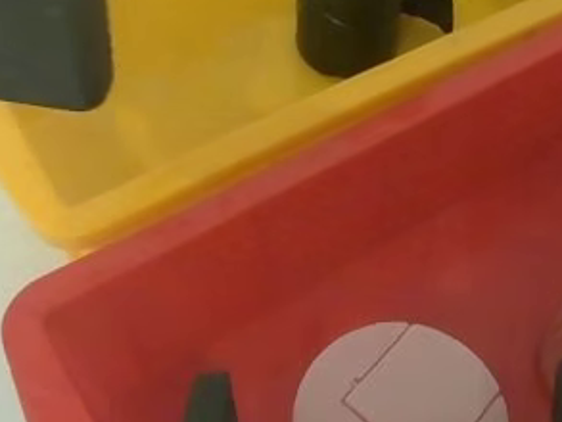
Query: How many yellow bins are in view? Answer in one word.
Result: One
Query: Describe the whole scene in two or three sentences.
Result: A yellow plastic bin and a red plastic bin sit side by side on a pale surface, seen at an angle from above. The yellow bin holds a dark cylindrical object, and the red one holds a pale round object with thin dark lines on it. Dark shapes, some of which may be parts of the gripper, show at the edges of the view.
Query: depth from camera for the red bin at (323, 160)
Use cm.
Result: Close to 22.2 cm.
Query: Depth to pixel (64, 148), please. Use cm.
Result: Depth: 31.2 cm.
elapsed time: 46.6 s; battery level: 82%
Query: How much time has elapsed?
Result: The elapsed time is 46.6 s.
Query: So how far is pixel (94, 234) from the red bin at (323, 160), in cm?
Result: roughly 6.7 cm
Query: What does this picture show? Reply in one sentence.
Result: It shows a close view of two adjacent brightly coloured plastic bins with a few objects inside them.
